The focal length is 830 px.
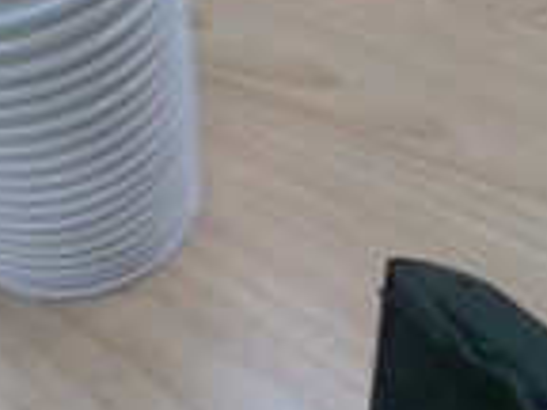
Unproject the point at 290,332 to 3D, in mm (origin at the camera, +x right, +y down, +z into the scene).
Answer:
(4, 32, 212)

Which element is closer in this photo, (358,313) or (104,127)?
(104,127)

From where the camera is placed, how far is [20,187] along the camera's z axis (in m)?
0.176

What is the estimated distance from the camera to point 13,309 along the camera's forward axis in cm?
21.3

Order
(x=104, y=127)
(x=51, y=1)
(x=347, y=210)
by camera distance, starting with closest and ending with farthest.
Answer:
(x=51, y=1) < (x=104, y=127) < (x=347, y=210)

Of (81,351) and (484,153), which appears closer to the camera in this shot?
(81,351)

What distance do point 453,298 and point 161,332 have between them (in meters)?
0.129

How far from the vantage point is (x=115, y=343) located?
0.683 ft

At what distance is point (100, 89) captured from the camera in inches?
6.46

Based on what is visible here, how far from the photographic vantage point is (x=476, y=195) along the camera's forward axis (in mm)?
239

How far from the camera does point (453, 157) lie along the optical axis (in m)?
0.248

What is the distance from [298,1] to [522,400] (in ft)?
0.748

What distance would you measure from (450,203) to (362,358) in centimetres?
5.4

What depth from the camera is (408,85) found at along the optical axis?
26.4 cm

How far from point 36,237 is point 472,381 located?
0.133 metres

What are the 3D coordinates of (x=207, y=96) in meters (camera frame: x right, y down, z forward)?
(-0.022, -0.033, 0.261)

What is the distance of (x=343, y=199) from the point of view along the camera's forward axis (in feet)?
0.780

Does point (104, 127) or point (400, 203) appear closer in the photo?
point (104, 127)

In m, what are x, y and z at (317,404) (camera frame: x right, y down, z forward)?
(0.010, 0.048, 0.200)

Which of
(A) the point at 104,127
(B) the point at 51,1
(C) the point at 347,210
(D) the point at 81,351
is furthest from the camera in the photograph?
(C) the point at 347,210

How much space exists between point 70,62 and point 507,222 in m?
0.131

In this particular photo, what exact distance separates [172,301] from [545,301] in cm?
9.2

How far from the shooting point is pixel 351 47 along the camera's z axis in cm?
27.4
